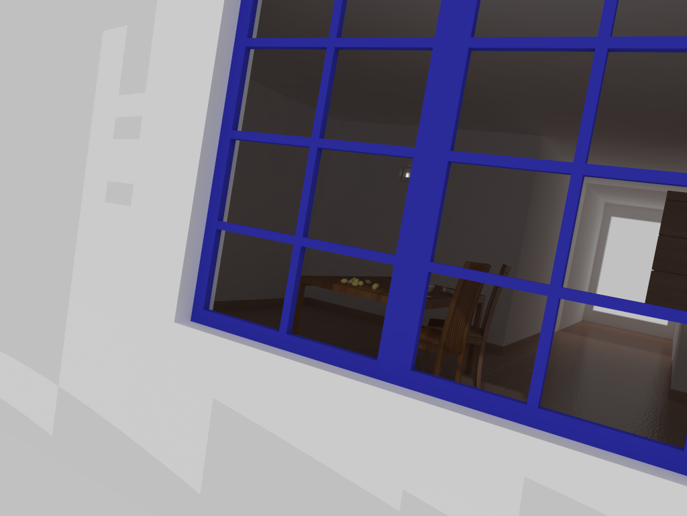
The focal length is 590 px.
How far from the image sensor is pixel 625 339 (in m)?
10.4

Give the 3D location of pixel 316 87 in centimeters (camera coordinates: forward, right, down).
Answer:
(612, -28, -176)

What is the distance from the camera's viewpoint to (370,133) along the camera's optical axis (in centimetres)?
767

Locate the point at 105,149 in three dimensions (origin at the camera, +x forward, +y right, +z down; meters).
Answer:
(2.40, -0.96, -0.44)

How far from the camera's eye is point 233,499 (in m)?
2.03

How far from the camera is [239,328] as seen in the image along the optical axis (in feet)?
7.02

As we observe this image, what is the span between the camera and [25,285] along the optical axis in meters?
2.63

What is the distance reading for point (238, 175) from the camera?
6423mm

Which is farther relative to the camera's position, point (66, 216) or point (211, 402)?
point (66, 216)

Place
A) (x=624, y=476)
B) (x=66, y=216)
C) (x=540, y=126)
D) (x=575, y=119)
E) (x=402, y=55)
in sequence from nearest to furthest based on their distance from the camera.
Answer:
1. (x=624, y=476)
2. (x=66, y=216)
3. (x=402, y=55)
4. (x=575, y=119)
5. (x=540, y=126)

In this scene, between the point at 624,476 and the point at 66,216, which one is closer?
the point at 624,476

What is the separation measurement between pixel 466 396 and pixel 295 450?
585 mm

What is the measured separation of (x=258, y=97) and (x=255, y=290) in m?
2.21

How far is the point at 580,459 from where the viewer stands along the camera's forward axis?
1.49m

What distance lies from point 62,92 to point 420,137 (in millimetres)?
1643

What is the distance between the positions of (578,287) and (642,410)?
626 centimetres

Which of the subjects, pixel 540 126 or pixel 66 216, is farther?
pixel 540 126

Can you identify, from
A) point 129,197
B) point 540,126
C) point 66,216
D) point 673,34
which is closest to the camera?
point 129,197

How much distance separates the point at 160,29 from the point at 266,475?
168cm

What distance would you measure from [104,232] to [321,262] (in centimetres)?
563

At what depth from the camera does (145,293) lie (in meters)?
2.26

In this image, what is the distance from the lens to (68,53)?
2.53 m

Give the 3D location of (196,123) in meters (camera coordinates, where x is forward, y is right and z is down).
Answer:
(2.16, -0.53, -0.49)
